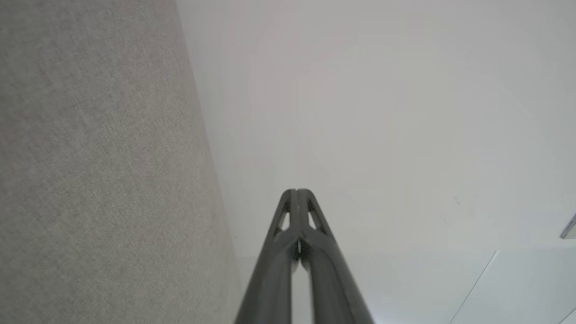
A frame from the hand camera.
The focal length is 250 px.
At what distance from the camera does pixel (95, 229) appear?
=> 18.6 cm
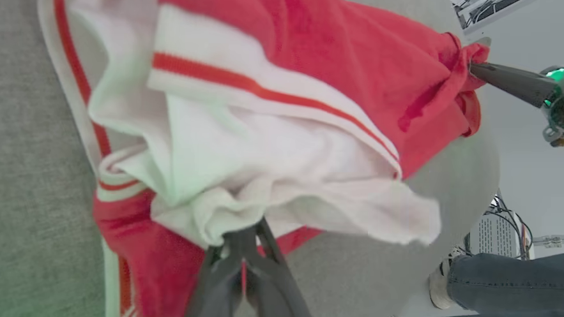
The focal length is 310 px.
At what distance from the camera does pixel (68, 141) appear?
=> 10.0 cm
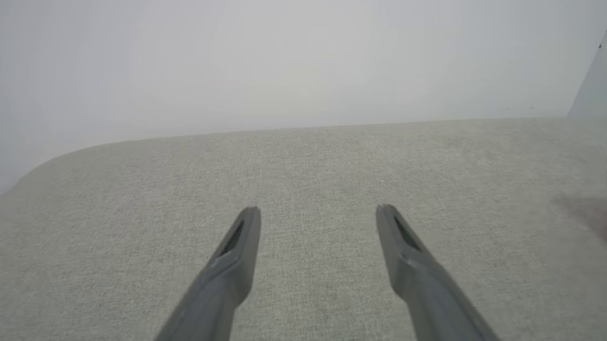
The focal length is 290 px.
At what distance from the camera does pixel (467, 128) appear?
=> 39.5 cm
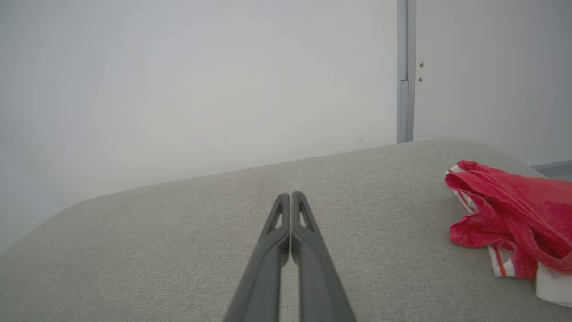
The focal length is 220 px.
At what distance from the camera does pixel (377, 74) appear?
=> 55.8 cm
